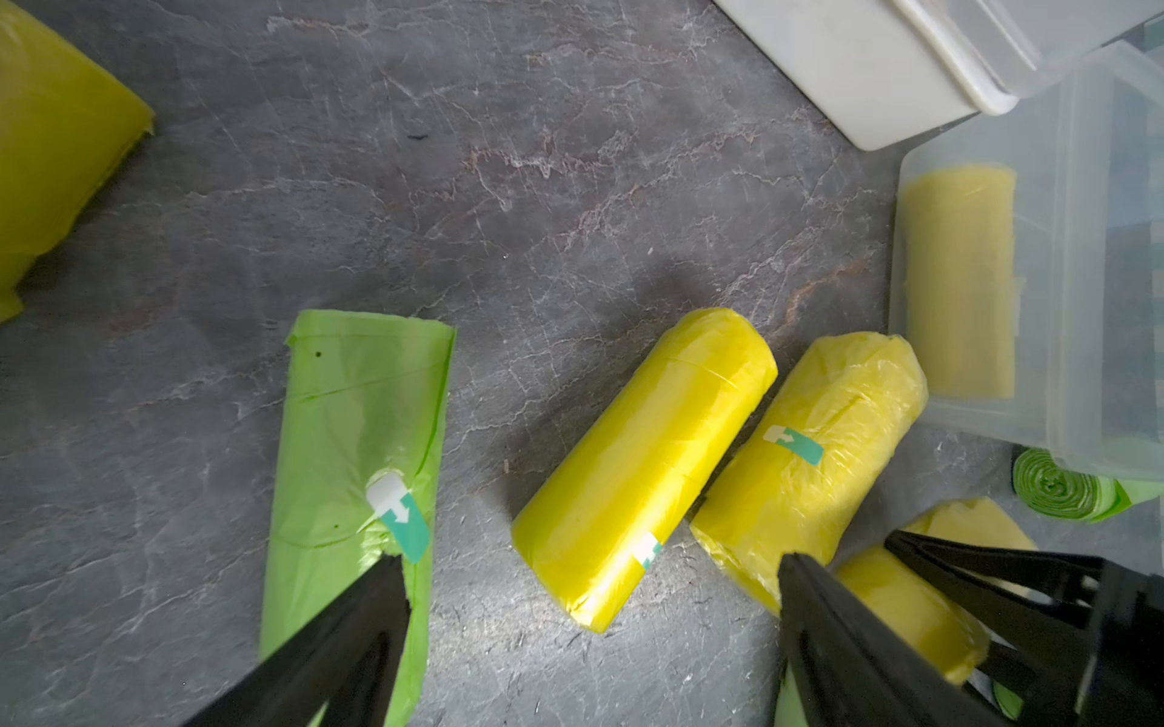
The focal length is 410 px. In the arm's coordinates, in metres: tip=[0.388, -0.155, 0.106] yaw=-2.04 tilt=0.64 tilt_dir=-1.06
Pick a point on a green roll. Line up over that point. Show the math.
Green roll: pixel (361, 440)
Going straight down, the gripper lands at: (507, 484)
Offset right in the image: about -0.053 m
Offset up in the image: about 0.028 m
Image right, in the arm's axes = (cos(yaw), sin(yaw)) = (cos(-2.04), sin(-2.04)) = (-0.452, -0.892)
Image up, in the arm's axes = (-sin(yaw), cos(yaw)) = (0.892, -0.452)
Move = offset right * image right + offset up * image up = -0.053 * (-0.452, -0.892) + 0.028 * (0.892, -0.452) = (0.049, 0.035) m
Goal = tip + move = (0.388, -0.155) + (0.049, 0.035) = (0.437, -0.120) m
Distance to move = sqrt(0.049^2 + 0.035^2) = 0.060 m
Already lined up (within 0.02 m)? 0.060 >= 0.02, so no
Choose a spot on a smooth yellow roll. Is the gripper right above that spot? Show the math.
Smooth yellow roll: pixel (923, 617)
Going straight down, the gripper lands at: (507, 484)
Offset right in the image: about 0.185 m
Offset up in the image: about -0.063 m
Image right, in the arm's axes = (cos(yaw), sin(yaw)) = (cos(-2.04), sin(-2.04)) = (-0.452, -0.892)
Image up, in the arm's axes = (-sin(yaw), cos(yaw)) = (0.892, -0.452)
Move = offset right * image right + offset up * image up = 0.185 * (-0.452, -0.892) + (-0.063) * (0.892, -0.452) = (-0.140, -0.137) m
Goal = tip + move = (0.388, -0.155) + (-0.140, -0.137) = (0.248, -0.292) m
Distance to move = sqrt((-0.140)^2 + (-0.137)^2) = 0.196 m
Lined up (within 0.02 m)? 0.196 >= 0.02, so no
